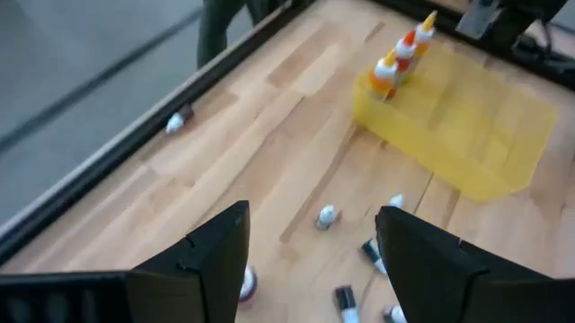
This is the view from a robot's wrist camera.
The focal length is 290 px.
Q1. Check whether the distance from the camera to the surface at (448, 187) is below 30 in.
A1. yes

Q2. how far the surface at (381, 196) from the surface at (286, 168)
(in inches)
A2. 5.4 in

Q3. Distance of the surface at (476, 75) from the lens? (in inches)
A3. 18.6 in

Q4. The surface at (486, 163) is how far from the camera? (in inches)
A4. 17.3 in

